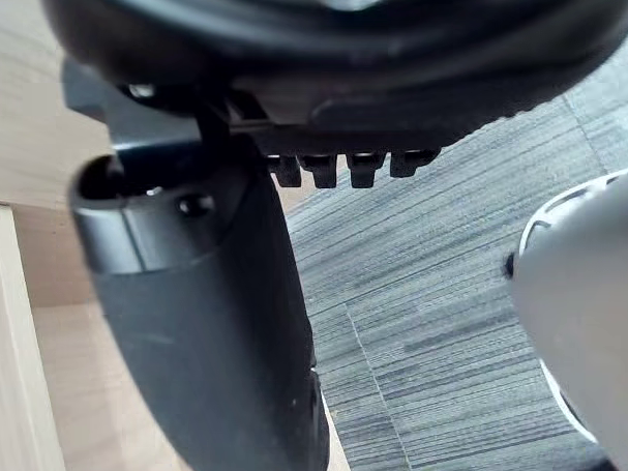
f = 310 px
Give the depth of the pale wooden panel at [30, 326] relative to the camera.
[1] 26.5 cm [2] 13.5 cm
1
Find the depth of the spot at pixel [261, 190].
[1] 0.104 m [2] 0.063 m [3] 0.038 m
2
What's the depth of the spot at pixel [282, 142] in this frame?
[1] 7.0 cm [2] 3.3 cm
1
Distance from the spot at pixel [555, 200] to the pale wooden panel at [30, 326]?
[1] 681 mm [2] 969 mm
1
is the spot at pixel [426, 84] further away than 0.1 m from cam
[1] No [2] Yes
1
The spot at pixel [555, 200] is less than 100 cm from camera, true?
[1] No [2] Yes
2
